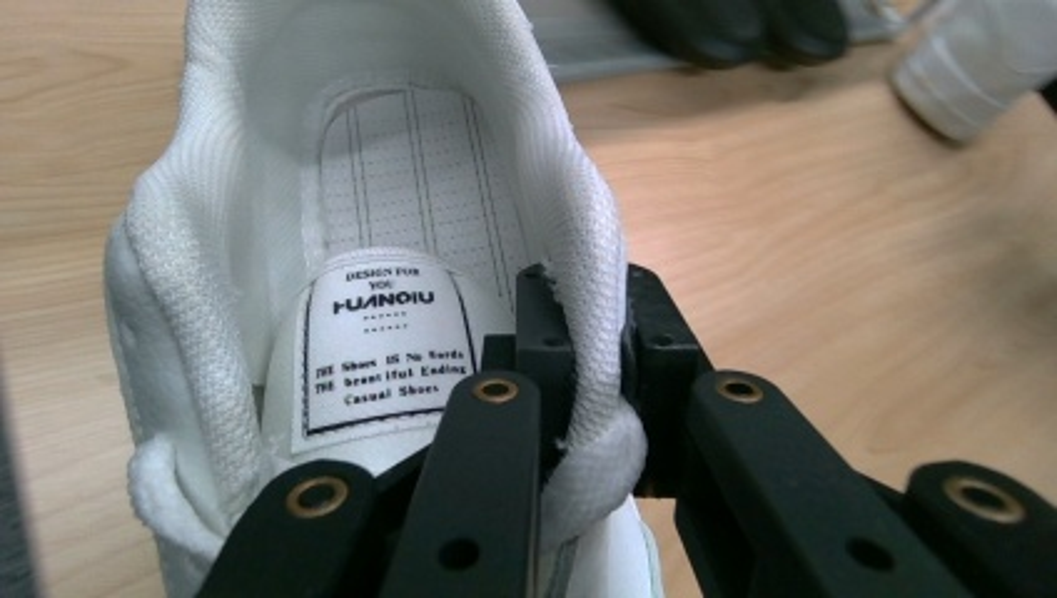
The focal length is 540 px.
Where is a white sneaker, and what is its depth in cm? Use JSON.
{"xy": [372, 178], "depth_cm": 16.6}
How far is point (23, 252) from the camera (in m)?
0.18
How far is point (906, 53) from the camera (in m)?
0.47
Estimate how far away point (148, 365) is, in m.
0.09
